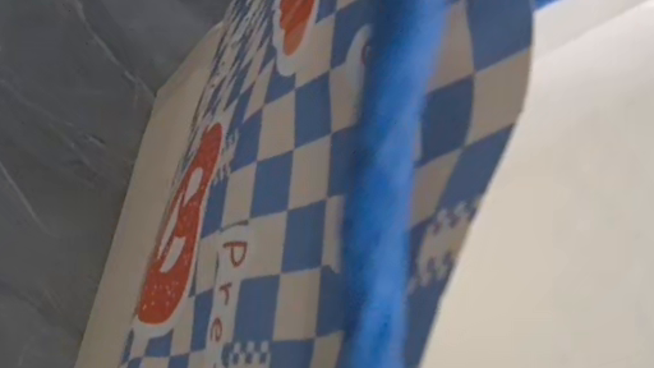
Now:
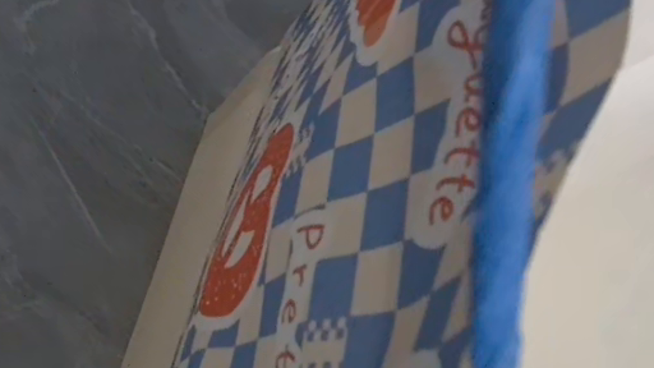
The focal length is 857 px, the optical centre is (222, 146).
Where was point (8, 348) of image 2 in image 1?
out of view
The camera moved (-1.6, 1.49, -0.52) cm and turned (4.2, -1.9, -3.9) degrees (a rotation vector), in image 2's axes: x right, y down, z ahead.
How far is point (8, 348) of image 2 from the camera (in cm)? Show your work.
Match in image 1: out of view, so can't triangulate
Depth ≈ 34.0 cm
